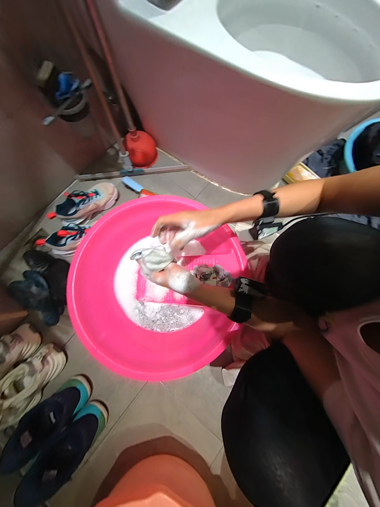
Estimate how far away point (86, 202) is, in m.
0.58
